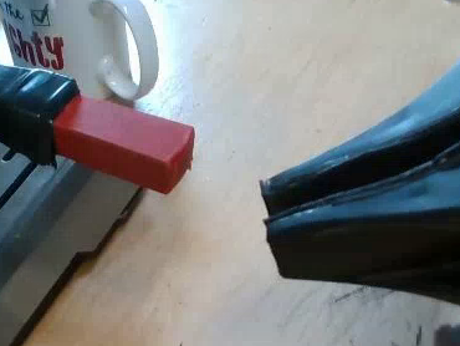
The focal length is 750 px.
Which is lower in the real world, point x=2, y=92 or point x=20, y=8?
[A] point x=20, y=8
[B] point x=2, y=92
[A] point x=20, y=8
